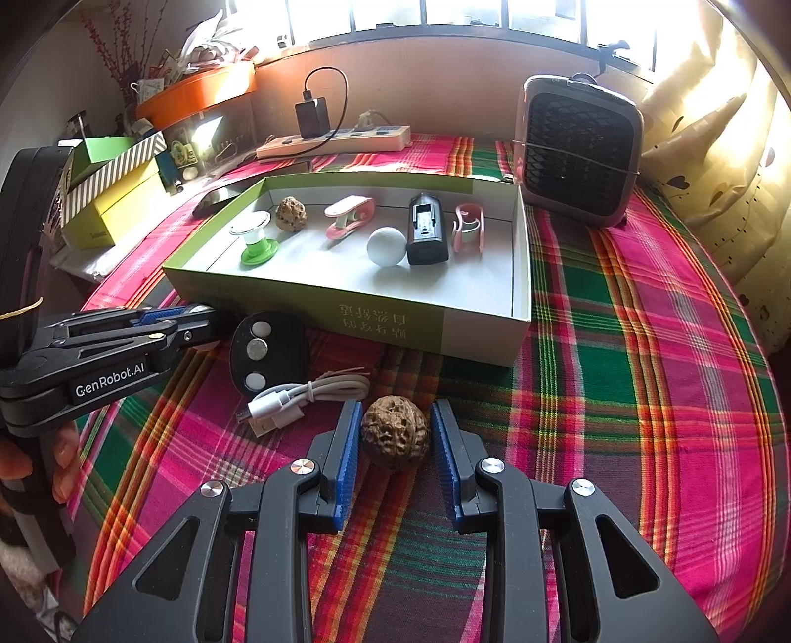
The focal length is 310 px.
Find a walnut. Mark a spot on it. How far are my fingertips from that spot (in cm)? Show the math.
Where the fingertips would meet: at (395, 416), depth: about 12.9 cm
Walnut: at (396, 434), depth: about 10.2 cm
Ahead = object depth - fingertip depth = 10.2 - 12.9 = -2.7 cm
Right of the fingertips: about 0.0 cm
Down from the fingertips: about -0.1 cm
Total distance = sqrt(ahead^2 + right^2 + down^2) = sqrt((-2.7)^2 + 0.0^2 + (-0.1)^2) = 2.7 cm
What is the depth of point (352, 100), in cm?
46.0
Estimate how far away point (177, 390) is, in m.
0.149
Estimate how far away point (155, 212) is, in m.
0.378
